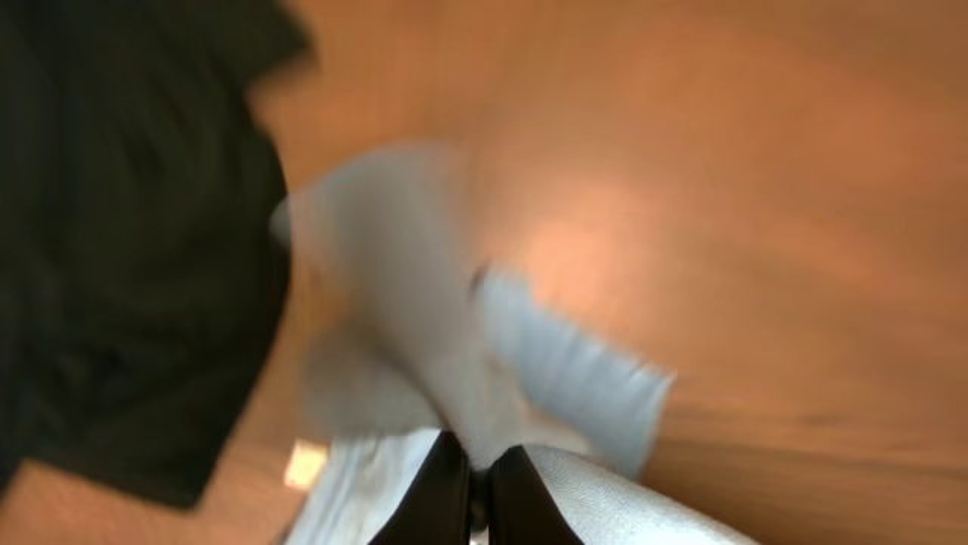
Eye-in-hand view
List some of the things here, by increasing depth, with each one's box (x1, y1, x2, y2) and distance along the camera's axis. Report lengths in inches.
- black cloth: [0, 0, 306, 507], 11.7 in
- light blue cloth: [475, 271, 673, 480], 12.9 in

